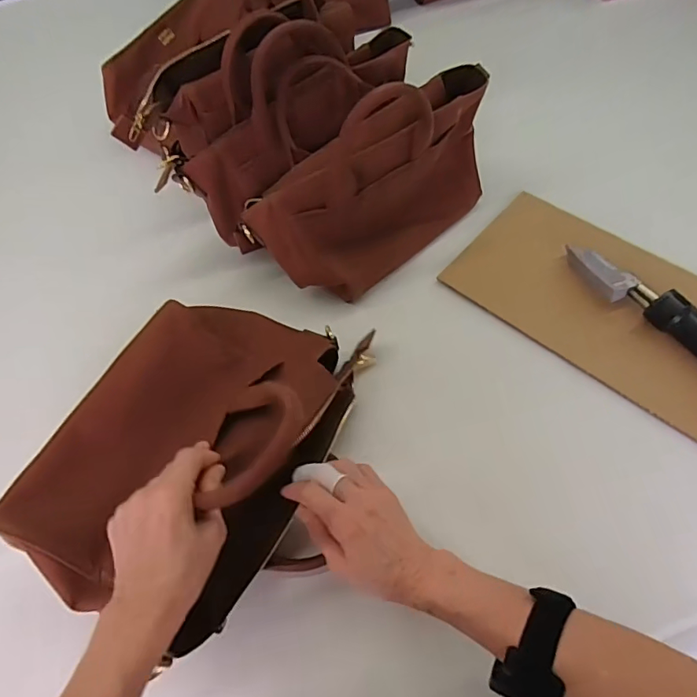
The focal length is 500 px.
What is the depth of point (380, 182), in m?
0.500
